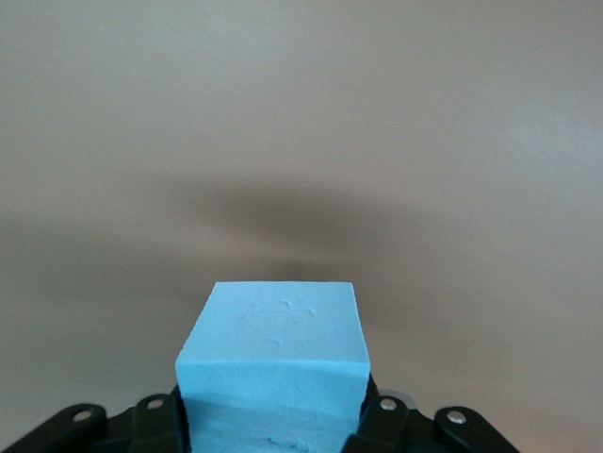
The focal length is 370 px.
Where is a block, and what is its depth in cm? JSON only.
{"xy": [273, 365], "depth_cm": 11.0}
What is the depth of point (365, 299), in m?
0.305
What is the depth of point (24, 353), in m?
0.291
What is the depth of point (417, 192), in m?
0.281
